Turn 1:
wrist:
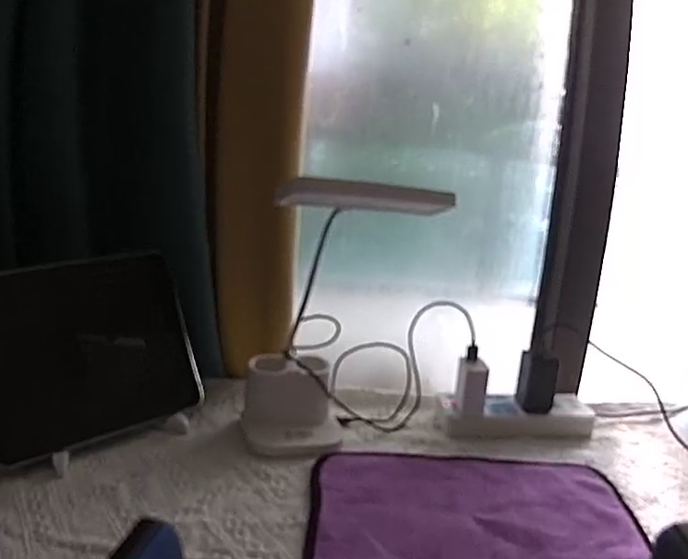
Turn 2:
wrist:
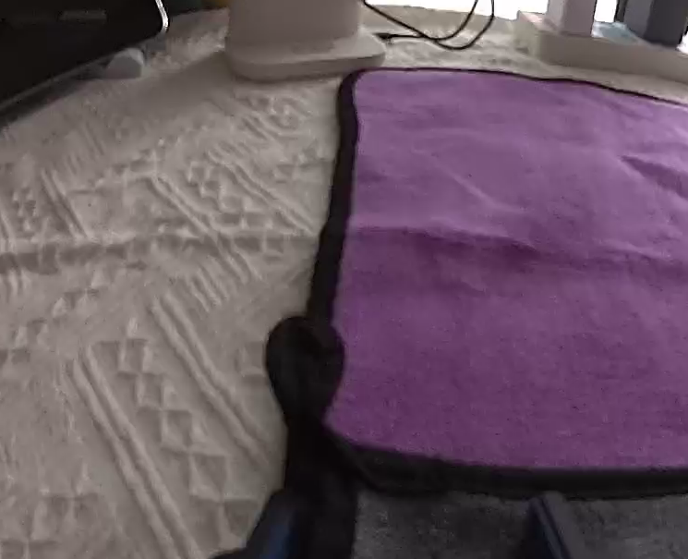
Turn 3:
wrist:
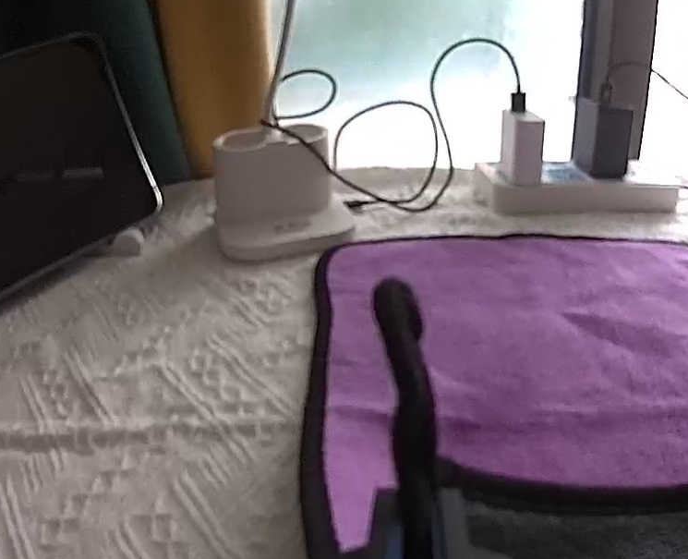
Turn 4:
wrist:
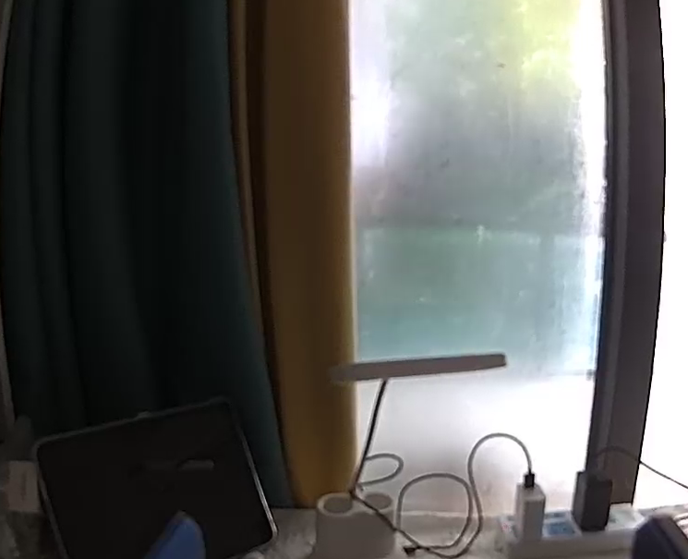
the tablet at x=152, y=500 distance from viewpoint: 21.3 inches
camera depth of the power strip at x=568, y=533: 23.1 inches
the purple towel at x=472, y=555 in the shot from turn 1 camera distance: 15.6 inches
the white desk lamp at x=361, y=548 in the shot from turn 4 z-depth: 22.8 inches
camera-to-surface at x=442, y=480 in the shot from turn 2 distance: 4.8 inches
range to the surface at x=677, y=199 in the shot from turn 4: 28.7 inches
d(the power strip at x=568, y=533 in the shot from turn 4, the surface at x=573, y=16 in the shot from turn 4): 28.6 inches
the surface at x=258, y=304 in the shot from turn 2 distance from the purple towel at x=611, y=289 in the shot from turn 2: 4.8 inches
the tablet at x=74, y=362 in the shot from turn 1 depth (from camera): 20.1 inches
